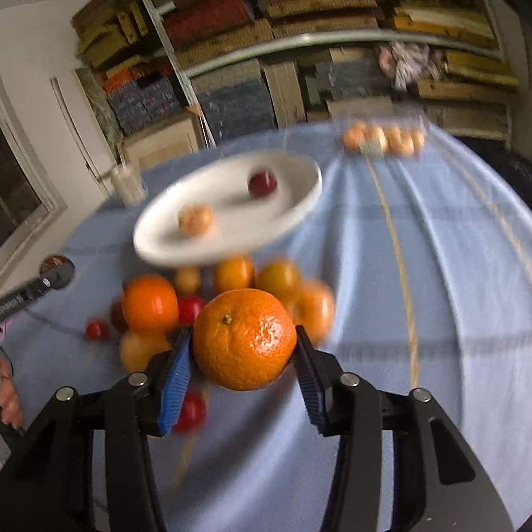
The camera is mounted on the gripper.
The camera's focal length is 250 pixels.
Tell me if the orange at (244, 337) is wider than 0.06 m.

No

